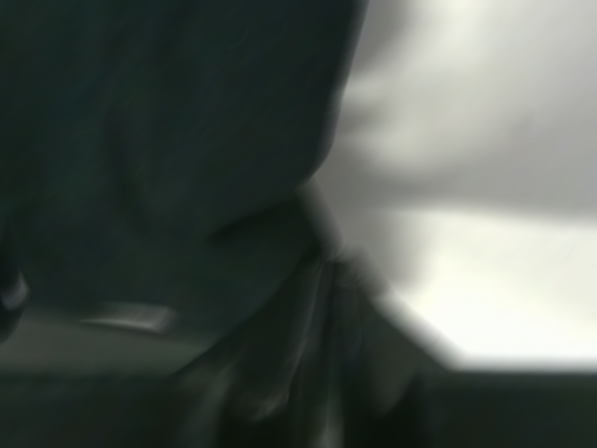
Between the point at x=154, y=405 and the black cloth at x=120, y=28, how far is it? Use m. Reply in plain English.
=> Around 0.132 m.
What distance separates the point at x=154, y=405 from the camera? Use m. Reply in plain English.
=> I'd estimate 0.034 m.
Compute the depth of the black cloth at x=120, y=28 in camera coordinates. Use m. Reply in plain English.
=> Approximately 0.148 m.
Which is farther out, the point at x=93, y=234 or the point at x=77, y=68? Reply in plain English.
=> Farther: the point at x=93, y=234
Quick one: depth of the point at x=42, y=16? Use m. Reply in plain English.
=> Estimated at 0.156 m.
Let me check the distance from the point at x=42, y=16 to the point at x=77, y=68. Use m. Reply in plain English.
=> Around 0.015 m, point to point.
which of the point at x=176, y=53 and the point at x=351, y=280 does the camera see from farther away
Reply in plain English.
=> The point at x=176, y=53 is the farther one.
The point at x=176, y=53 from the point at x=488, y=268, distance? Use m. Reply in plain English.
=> That's roughly 0.096 m.
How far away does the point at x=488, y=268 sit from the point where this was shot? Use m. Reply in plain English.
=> About 0.165 m from the camera.
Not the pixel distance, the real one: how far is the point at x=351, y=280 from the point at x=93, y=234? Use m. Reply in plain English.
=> Straight line: 0.124 m.
